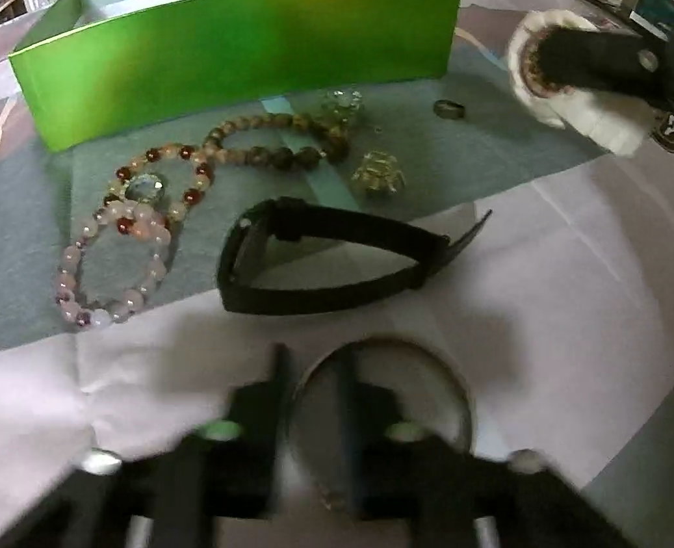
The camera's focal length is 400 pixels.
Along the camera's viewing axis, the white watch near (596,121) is 10.4 centimeters out.
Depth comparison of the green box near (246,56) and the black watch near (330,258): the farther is the green box.
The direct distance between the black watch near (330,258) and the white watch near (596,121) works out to 11.2 centimeters.
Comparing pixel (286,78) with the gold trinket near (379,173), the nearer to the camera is the gold trinket near (379,173).
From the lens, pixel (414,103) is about 23.3 centimeters away.
